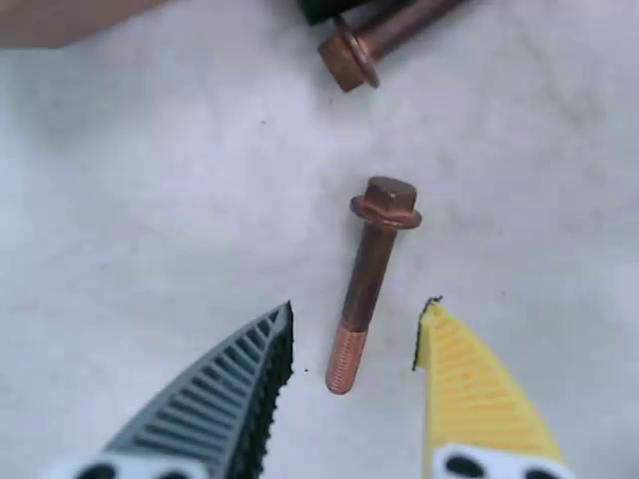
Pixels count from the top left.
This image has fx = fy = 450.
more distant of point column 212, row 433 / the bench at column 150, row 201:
the bench at column 150, row 201
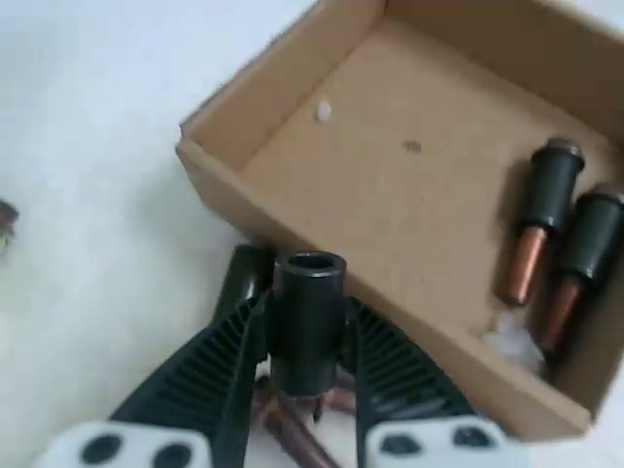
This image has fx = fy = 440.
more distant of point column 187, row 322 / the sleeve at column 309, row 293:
point column 187, row 322
